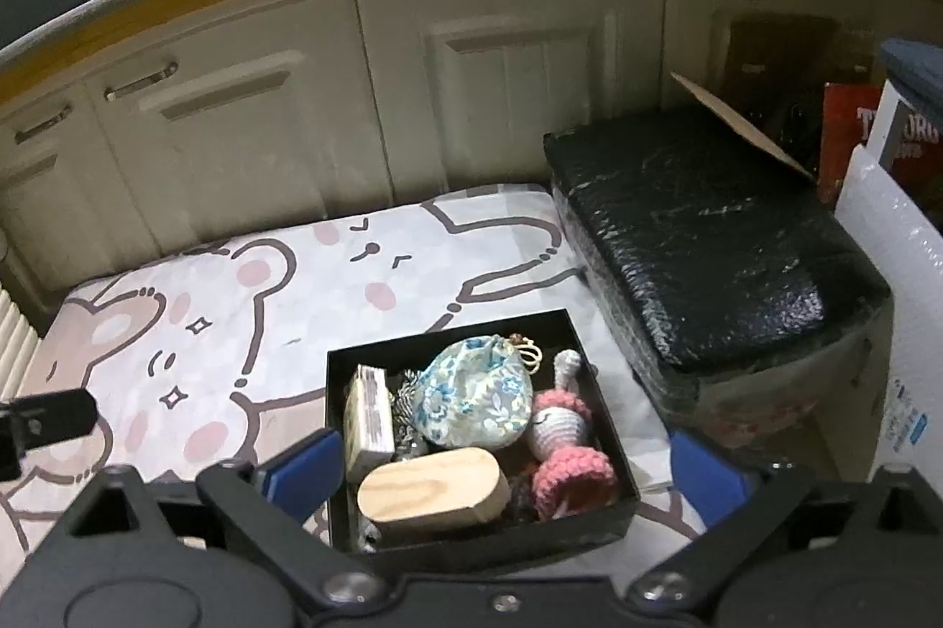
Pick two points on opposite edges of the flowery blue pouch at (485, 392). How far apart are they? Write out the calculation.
Real size ~ 9.3 cm
Endpoints: (409, 413), (531, 381)
Size in pixels = sqrt((531 - 409)**2 + (413 - 381)**2) = 126 px
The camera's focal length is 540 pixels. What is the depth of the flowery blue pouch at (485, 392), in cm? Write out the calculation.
Distance from the camera = focal length * real size / size in pixels = 540 * 9.3 / 126 = 39.9 cm
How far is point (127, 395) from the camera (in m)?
0.470
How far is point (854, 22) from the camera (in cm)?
58.2
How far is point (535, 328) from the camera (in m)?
0.447
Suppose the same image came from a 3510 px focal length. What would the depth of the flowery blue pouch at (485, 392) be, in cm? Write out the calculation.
Distance from the camera = focal length * real size / size in pixels = 3510 * 9.3 / 126 = 259.1 cm
